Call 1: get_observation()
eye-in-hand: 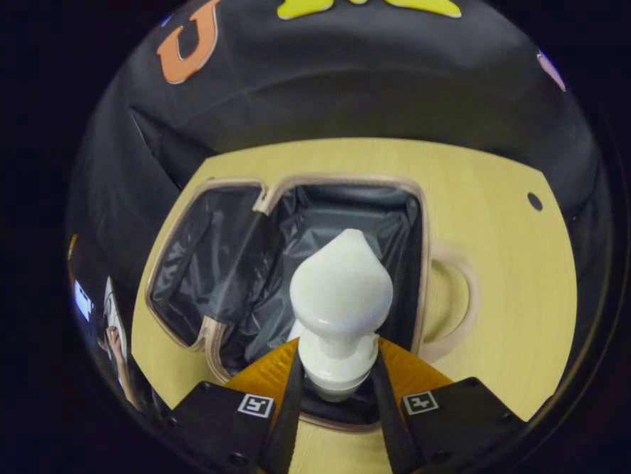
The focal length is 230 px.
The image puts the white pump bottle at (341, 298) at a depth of 7.5 cm.
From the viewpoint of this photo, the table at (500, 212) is 30.9 cm away.
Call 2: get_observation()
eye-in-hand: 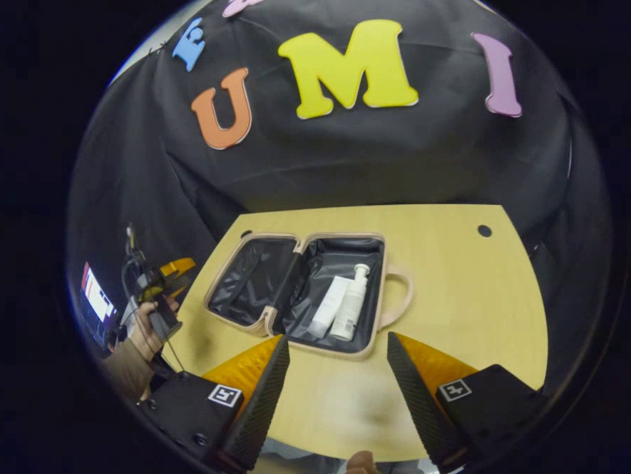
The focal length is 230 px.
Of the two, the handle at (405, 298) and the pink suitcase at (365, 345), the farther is the handle.
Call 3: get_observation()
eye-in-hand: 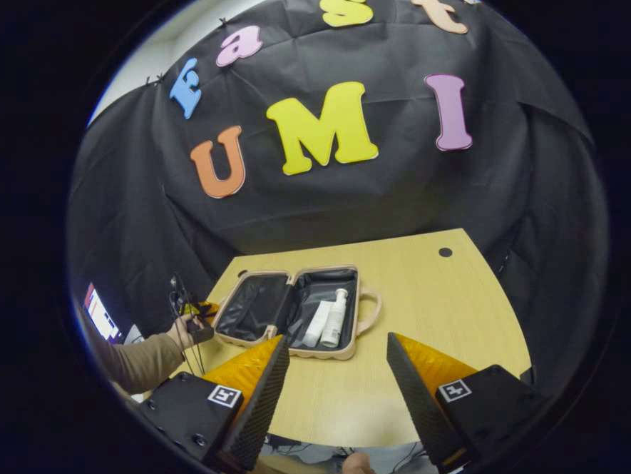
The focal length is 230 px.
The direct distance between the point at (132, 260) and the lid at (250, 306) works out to 75.9 cm.
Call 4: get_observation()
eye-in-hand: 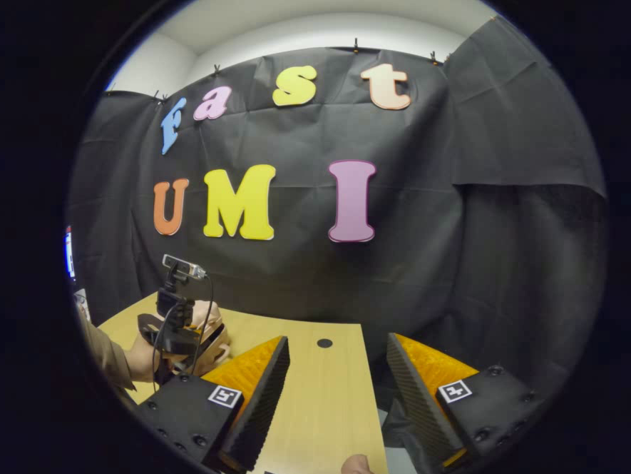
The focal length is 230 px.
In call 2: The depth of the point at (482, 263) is 49.0 cm.
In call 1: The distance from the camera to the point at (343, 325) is 6.9 cm.
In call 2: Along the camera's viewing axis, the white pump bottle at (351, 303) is 45.9 cm out.
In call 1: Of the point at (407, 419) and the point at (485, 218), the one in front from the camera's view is the point at (407, 419).
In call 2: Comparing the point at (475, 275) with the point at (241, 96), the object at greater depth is the point at (241, 96).
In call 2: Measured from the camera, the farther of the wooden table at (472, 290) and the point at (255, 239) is the point at (255, 239).
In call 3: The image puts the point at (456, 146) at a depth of 66.0 cm.
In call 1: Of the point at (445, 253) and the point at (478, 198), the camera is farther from the point at (478, 198).
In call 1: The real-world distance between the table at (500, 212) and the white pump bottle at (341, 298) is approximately 39.2 cm.
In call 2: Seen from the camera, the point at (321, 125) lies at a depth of 65.4 cm.
